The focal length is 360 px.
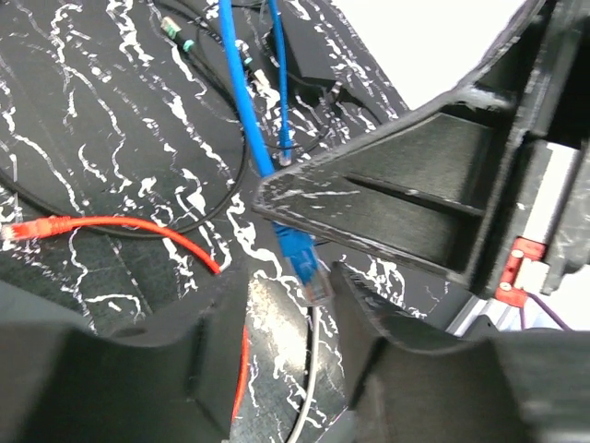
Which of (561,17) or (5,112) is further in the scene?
(5,112)

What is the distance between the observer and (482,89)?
0.116 m

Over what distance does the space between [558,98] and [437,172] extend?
40 mm

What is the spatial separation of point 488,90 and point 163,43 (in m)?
0.400

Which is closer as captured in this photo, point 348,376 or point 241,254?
point 348,376

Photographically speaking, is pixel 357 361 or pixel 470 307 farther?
pixel 470 307

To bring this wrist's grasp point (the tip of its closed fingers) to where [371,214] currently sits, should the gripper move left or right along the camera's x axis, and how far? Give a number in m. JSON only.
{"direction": "right", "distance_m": 0.029}

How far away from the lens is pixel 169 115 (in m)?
0.379

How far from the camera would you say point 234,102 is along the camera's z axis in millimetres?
427

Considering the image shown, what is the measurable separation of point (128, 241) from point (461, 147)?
28.1cm

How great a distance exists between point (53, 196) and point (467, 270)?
319 millimetres

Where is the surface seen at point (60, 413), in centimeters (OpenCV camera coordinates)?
(-2.1, 1.6, 3.1)

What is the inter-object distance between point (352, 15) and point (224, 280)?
660 millimetres

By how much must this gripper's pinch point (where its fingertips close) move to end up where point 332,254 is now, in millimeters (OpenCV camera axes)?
(43, 15, 266)

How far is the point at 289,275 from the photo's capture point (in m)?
0.377

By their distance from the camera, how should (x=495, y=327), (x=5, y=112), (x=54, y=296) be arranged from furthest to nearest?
(x=495, y=327), (x=5, y=112), (x=54, y=296)

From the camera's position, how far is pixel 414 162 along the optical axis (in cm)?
12.6

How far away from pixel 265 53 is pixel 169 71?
0.146 meters

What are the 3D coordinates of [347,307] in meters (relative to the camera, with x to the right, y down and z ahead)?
(0.015, 0.024, 0.103)

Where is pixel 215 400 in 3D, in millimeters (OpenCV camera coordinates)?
(-18, 38, 77)

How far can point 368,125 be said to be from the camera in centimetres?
53.6

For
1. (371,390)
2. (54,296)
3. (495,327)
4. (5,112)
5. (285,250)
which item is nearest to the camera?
(371,390)

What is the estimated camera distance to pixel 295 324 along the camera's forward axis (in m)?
0.361

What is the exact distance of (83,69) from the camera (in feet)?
1.151

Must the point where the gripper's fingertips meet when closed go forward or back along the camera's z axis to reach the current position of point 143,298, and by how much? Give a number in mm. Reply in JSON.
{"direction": "forward", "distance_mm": 152}

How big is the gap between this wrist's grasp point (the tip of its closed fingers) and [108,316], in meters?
0.207

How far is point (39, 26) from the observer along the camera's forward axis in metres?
0.346
